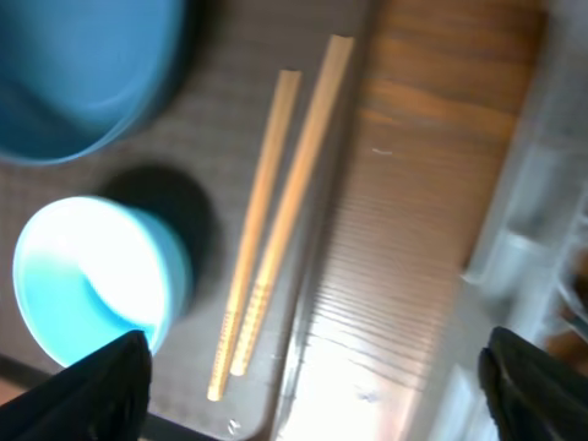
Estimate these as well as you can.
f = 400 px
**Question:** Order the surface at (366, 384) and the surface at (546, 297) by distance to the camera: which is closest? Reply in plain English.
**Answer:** Looking at the surface at (366, 384) and the surface at (546, 297), what sits nearer the lens is the surface at (546, 297).

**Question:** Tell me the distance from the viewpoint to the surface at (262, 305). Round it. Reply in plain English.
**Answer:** The depth at the surface at (262, 305) is 28 cm.

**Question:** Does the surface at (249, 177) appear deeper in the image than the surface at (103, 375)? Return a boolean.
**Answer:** True

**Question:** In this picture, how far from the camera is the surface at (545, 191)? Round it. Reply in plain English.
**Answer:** The surface at (545, 191) sits 17 cm from the camera.

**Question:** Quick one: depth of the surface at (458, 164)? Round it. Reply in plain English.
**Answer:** The estimated depth of the surface at (458, 164) from the camera is 24 cm.

